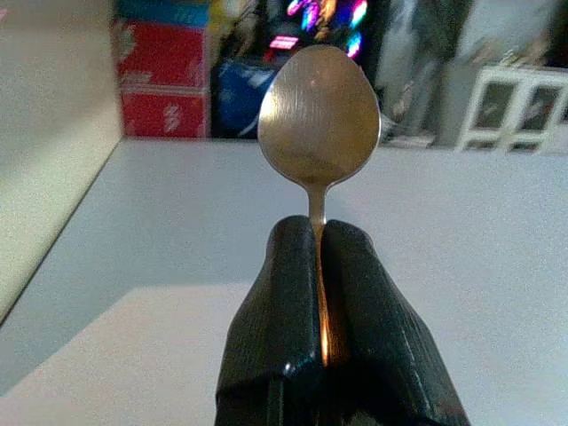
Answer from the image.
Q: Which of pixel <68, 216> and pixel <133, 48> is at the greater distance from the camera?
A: pixel <133, 48>
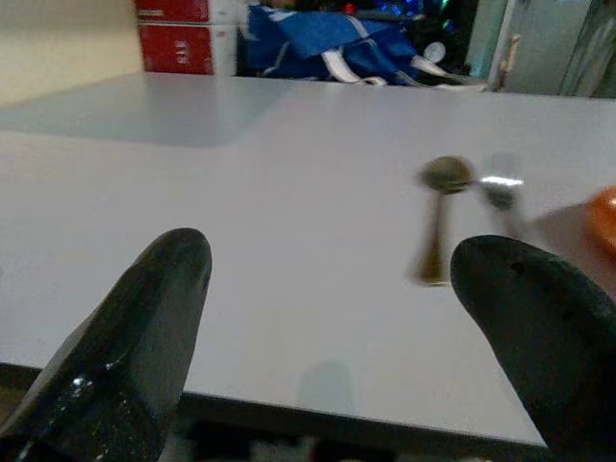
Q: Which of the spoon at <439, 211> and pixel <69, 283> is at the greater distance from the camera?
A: the spoon at <439, 211>
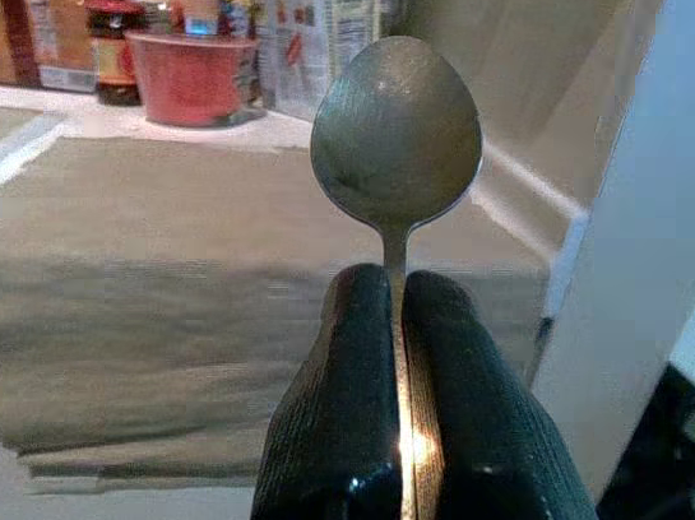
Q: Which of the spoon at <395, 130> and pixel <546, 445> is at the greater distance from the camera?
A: the spoon at <395, 130>
